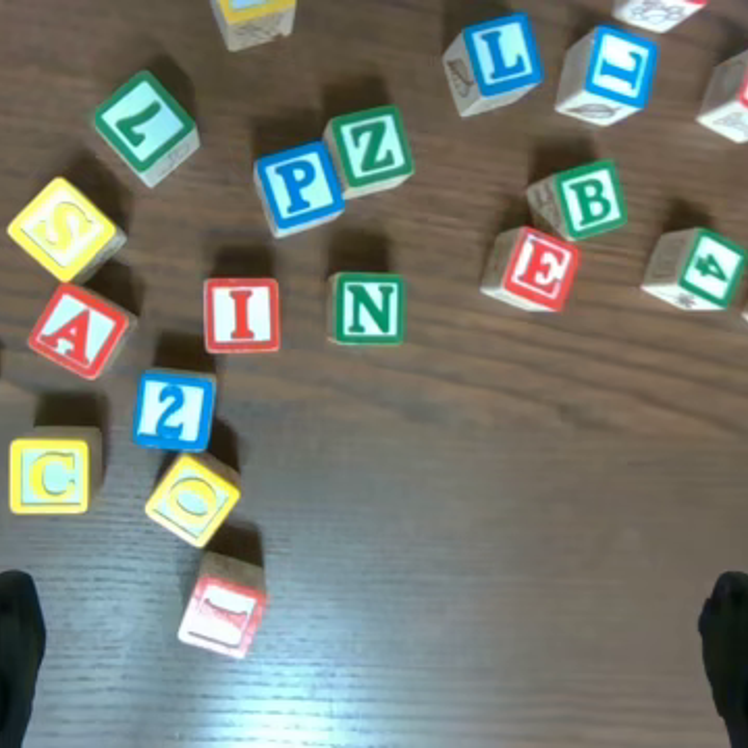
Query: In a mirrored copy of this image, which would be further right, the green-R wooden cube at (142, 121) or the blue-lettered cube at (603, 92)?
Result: The green-R wooden cube.
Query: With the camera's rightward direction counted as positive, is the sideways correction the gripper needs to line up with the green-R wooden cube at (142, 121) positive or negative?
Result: Negative.
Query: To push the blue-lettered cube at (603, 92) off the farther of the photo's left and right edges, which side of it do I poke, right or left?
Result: Right.
